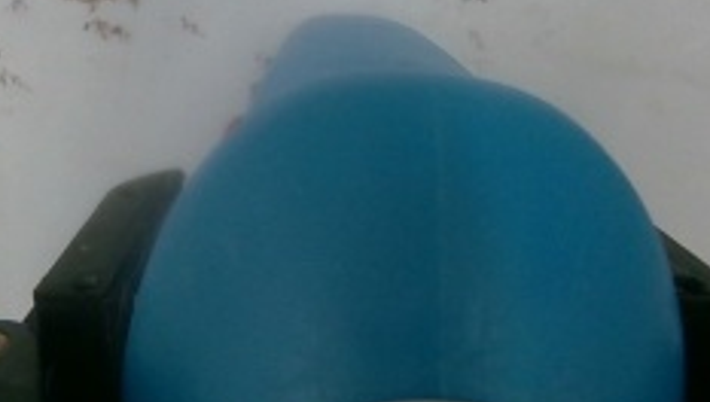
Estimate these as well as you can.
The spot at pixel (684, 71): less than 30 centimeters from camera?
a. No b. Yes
b
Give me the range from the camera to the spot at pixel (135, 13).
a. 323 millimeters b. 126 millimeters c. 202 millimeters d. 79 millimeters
c
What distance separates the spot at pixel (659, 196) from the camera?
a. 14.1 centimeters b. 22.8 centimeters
b
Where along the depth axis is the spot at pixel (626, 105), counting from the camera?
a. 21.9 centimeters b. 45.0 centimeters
a
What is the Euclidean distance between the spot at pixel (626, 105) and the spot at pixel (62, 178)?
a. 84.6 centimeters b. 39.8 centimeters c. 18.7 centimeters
c
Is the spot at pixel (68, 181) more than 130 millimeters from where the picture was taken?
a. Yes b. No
a
